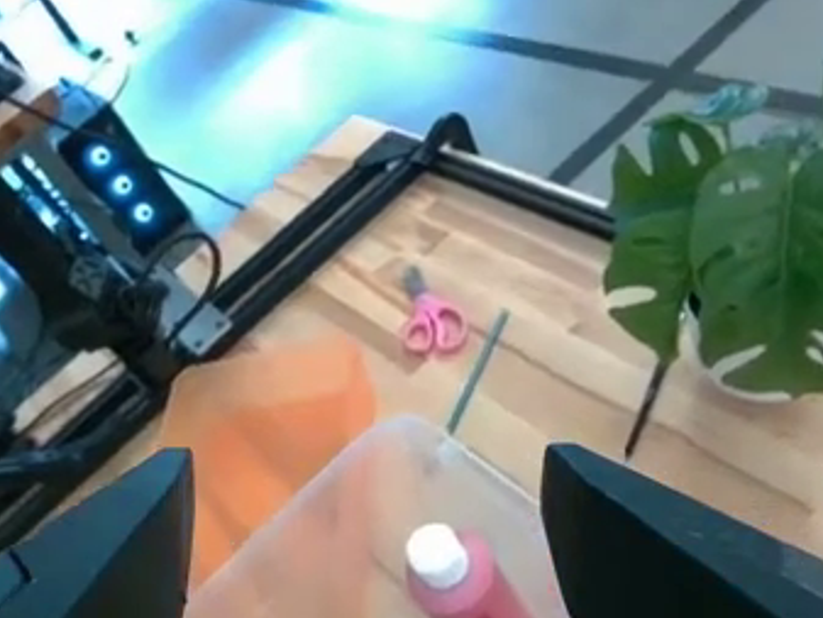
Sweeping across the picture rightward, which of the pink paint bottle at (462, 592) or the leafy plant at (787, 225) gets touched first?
the pink paint bottle
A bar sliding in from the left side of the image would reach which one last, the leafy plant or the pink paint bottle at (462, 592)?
the leafy plant
